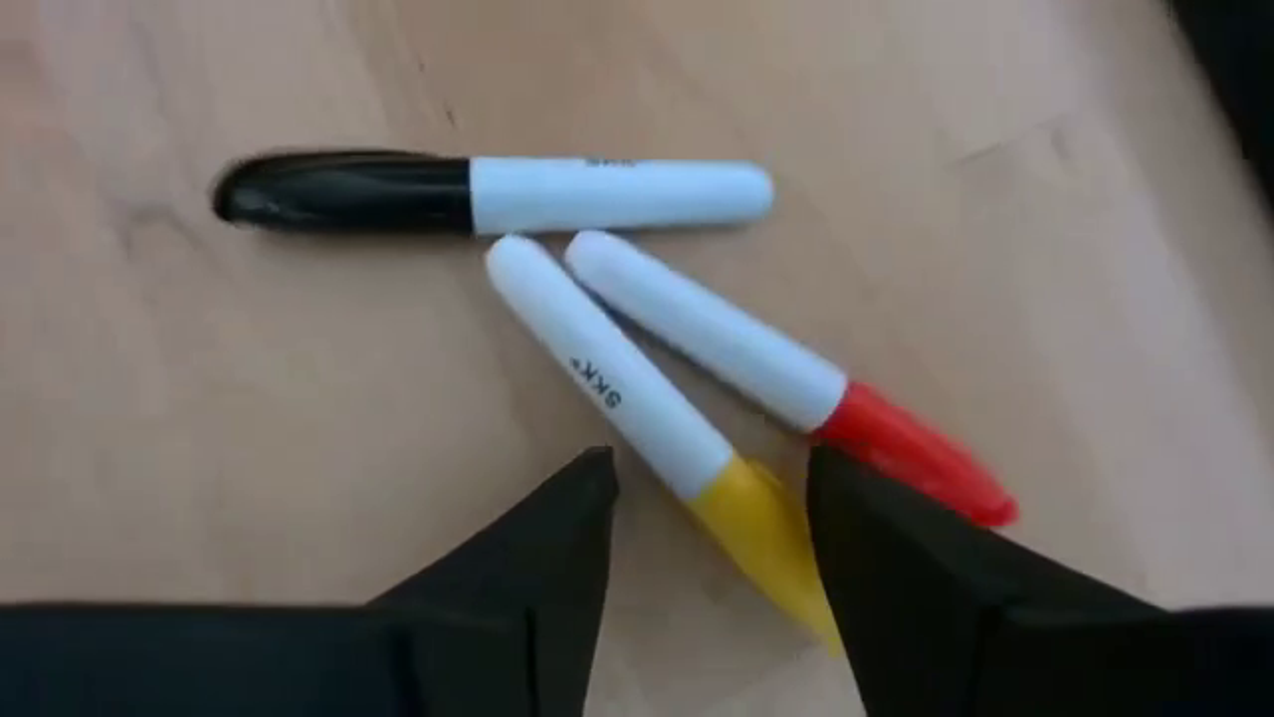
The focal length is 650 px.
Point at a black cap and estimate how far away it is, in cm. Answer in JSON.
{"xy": [349, 194], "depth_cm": 9.7}
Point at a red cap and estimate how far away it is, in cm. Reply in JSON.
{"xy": [908, 451], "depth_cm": 10.6}
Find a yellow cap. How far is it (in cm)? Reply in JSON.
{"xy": [765, 534], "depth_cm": 10.2}
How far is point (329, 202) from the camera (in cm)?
9.7
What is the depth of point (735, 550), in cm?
10.3
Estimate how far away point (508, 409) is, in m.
0.107
